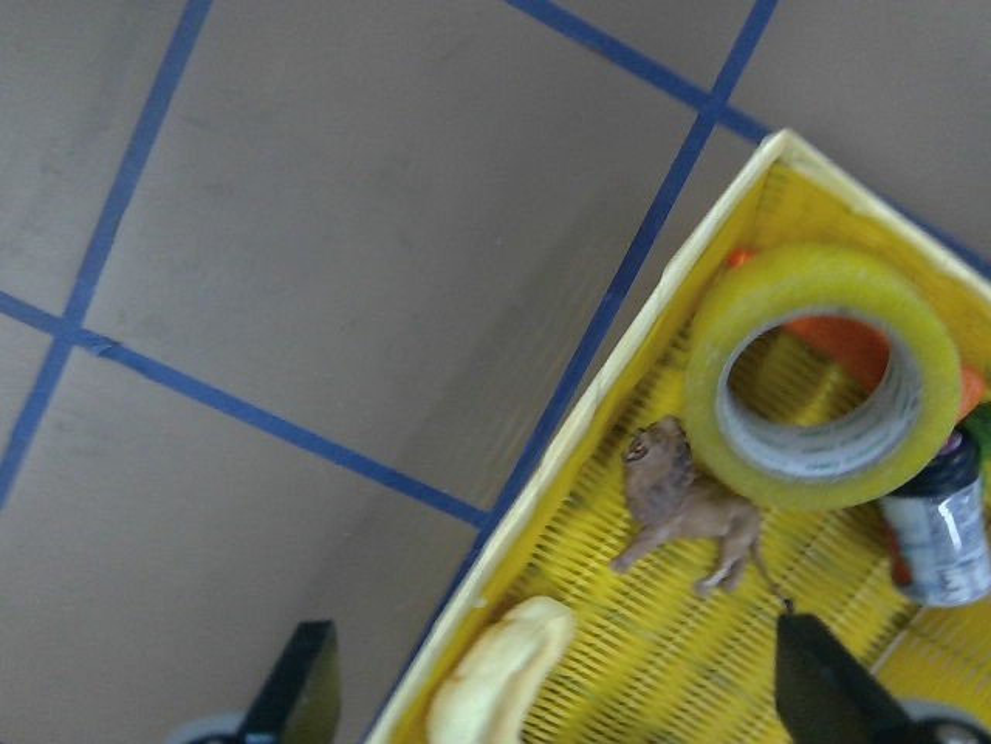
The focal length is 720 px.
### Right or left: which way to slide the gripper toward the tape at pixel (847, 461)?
To grasp the tape at pixel (847, 461), the jaws have to slide right.

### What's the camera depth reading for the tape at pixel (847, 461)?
In camera coordinates, the tape at pixel (847, 461) has a depth of 31.9 centimetres.

